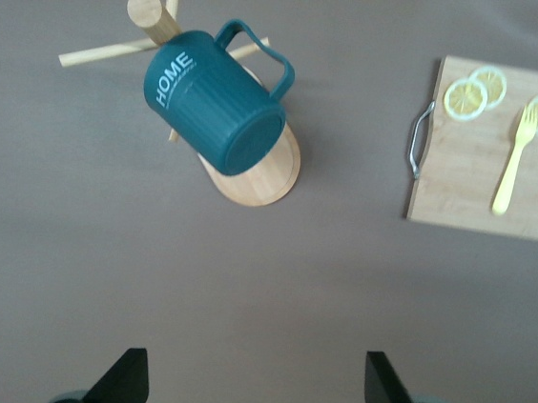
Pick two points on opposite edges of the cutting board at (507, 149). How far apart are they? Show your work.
Physical span ≈ 24.0 cm
Edge pixels: (494, 232), (520, 69)
Apparent span = √((520 - 494)² + (232 - 69)²) = 165 px
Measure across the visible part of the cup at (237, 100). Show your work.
Physical span ≈ 11.0 cm
Edge pixels: (172, 39), (277, 138)
Apparent span = √((277 - 172)² + (138 - 39)²) = 144 px
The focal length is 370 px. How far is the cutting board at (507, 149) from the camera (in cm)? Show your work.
Depth = focal length · physical span / apparent span = 370 · 24.0 / 165 = 53.8 cm
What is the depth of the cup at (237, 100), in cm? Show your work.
Depth = focal length · physical span / apparent span = 370 · 11.0 / 144 = 28.3 cm
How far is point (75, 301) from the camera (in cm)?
59.4
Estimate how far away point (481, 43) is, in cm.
53.0
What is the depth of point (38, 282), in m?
0.588
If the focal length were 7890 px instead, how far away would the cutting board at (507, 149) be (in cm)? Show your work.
Depth = focal length · physical span / apparent span = 7890 · 24.0 / 165 = 1147.6 cm
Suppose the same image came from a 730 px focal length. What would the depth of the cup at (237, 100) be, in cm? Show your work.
Depth = focal length · physical span / apparent span = 730 · 11.0 / 144 = 55.8 cm
